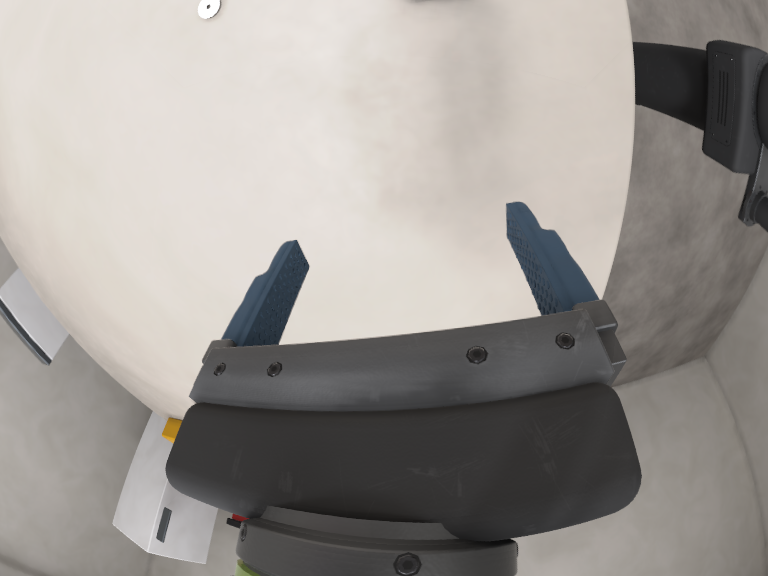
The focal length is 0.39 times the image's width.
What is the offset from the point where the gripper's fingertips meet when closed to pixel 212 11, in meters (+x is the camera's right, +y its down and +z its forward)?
(-0.173, -0.238, 0.009)

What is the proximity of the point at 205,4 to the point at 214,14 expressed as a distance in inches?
0.72

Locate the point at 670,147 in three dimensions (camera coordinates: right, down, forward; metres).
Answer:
(1.348, -0.661, 0.812)

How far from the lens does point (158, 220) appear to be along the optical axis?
330mm

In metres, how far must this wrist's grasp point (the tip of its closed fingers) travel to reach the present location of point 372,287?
0.237

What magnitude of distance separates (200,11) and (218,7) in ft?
0.073

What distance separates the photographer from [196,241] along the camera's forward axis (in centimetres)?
35.2

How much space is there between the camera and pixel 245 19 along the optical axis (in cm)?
17.5

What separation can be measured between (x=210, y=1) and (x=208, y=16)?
0.017 m

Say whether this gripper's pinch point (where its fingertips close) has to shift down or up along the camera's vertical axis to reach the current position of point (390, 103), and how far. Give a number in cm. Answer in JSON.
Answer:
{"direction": "up", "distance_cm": 14.1}

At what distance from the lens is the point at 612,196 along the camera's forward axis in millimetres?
265

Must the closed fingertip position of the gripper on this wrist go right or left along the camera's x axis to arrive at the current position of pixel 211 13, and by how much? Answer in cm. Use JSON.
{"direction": "left", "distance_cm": 17.4}

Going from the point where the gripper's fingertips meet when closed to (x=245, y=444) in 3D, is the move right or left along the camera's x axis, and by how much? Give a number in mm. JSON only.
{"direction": "left", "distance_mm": 40}

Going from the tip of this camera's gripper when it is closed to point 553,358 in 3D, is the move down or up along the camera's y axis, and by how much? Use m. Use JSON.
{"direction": "down", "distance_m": 0.042}

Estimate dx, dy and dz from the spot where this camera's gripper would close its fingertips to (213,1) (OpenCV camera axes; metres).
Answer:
(-0.171, -0.246, 0.001)

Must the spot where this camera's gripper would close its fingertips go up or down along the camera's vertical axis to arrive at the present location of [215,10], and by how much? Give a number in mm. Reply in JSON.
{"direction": "up", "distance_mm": 238}

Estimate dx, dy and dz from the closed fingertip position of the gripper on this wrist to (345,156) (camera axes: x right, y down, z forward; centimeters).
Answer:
(-4.7, -10.3, 12.1)

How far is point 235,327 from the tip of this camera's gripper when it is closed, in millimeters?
92

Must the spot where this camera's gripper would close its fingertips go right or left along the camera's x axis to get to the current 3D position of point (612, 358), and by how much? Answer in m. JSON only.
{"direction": "right", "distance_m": 0.053}

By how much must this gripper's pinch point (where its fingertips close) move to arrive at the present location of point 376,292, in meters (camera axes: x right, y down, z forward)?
(-0.018, 0.033, 0.240)
